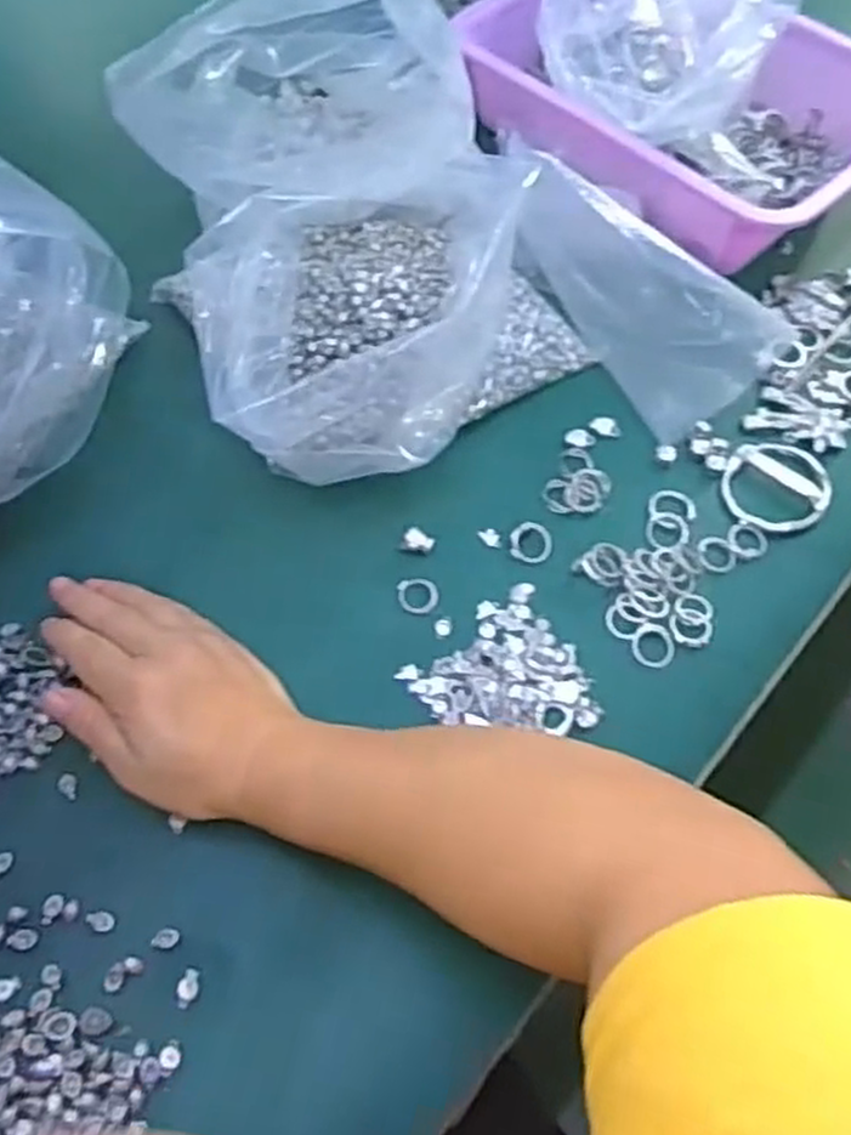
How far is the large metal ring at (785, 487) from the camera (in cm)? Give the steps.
Opposite edges: (719, 490), (832, 490)
Physical size ~ 6.8 cm
Apparent size = 832 - 719 = 113 px
Focal length ~ 920 px
Distance from the camera = focal length * physical size / apparent size = 920 * 6.8 / 113 = 55.4 cm
